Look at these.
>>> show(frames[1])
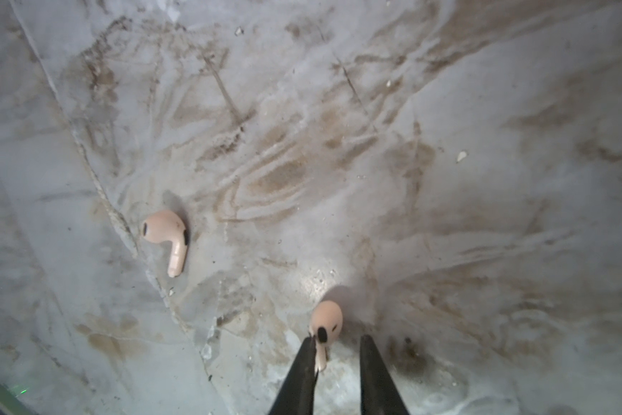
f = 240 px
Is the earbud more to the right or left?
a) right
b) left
b) left
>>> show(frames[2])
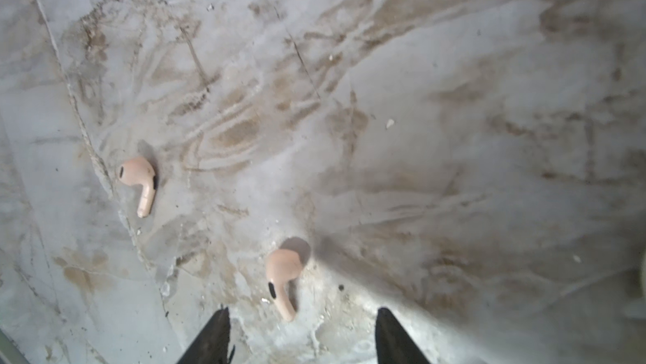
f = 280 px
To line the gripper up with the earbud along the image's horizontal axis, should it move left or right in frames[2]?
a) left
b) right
a) left
